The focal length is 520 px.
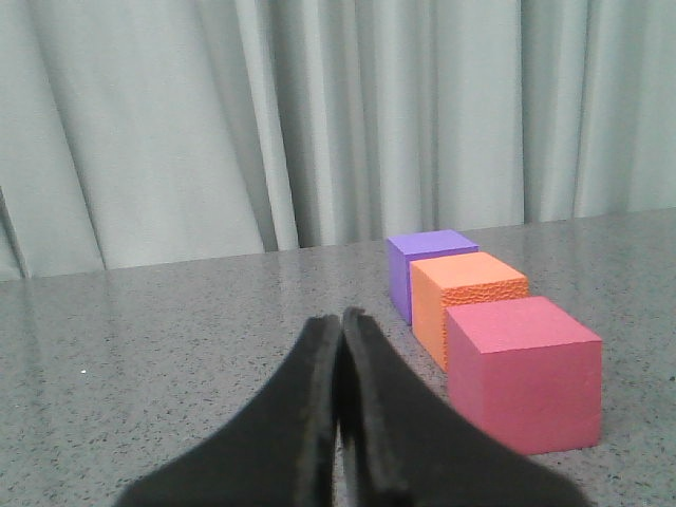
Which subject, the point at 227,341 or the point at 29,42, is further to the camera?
the point at 29,42

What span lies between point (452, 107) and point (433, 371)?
0.426 m

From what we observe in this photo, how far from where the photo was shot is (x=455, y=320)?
0.283 m

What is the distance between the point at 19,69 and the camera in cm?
58.3

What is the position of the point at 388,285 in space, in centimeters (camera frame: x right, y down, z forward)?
(4.9, 5.5, 51.4)

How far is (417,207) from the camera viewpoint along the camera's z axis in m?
0.698

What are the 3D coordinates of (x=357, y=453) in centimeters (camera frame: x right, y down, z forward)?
(0.3, 3.6, 8.4)

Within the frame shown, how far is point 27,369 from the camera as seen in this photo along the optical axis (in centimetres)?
40.2

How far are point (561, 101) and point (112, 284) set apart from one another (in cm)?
59.5

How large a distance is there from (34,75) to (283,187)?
0.307 m

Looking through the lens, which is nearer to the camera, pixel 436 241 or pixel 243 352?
pixel 243 352

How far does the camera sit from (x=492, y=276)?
343 mm

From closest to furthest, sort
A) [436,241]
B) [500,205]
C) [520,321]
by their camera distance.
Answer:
[520,321]
[436,241]
[500,205]

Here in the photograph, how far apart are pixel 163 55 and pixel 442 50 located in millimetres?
342

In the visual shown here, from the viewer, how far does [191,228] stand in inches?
25.92

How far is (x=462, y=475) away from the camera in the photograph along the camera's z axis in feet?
0.198

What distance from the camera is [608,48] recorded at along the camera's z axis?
65.8 centimetres

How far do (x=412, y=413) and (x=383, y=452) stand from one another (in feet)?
0.038

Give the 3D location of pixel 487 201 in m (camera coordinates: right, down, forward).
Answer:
(0.201, -0.039, 0.701)

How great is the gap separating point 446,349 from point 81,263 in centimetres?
50.0

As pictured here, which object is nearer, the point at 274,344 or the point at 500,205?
the point at 274,344

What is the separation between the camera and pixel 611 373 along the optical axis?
1.071 feet

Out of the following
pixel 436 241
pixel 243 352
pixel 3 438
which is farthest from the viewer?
pixel 436 241
